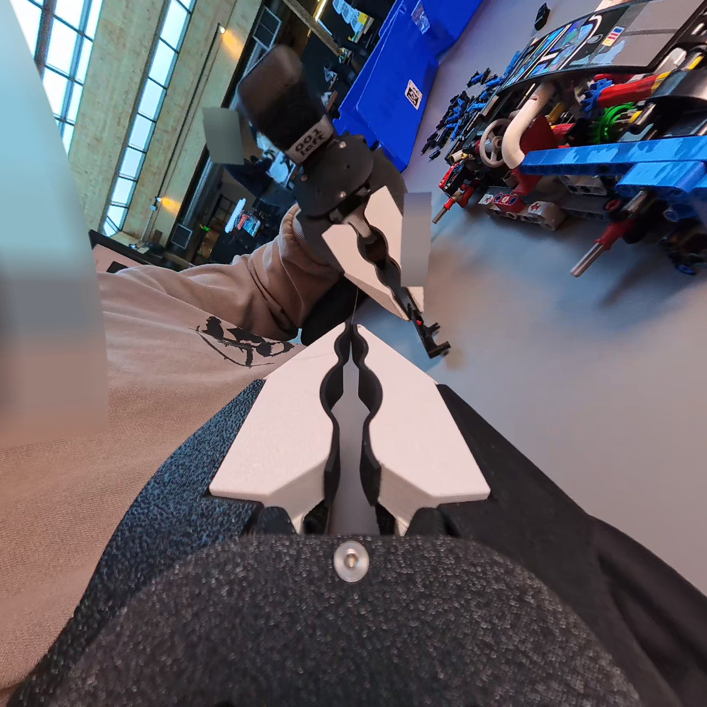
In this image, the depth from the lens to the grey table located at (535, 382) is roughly 6 inches.
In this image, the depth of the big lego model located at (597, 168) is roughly 5 inches.
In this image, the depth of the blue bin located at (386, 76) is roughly 17 inches.
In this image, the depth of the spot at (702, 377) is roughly 4 inches.
